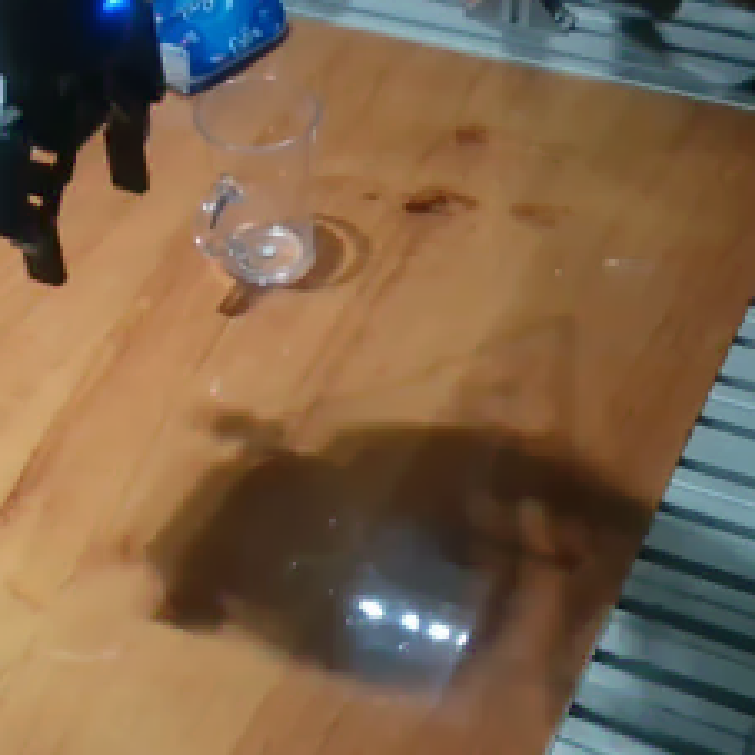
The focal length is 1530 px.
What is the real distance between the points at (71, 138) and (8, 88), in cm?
4.0
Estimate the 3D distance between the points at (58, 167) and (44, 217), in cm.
2.6
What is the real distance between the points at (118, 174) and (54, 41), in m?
0.14
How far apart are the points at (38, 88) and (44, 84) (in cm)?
0.6
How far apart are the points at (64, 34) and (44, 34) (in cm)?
0.9
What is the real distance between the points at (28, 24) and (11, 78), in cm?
3.2
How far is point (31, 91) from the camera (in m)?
0.73
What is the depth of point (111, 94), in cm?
78.0
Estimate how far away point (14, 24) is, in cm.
71.0
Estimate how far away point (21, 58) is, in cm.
72.2
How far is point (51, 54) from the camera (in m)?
0.72
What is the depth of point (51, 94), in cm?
74.6
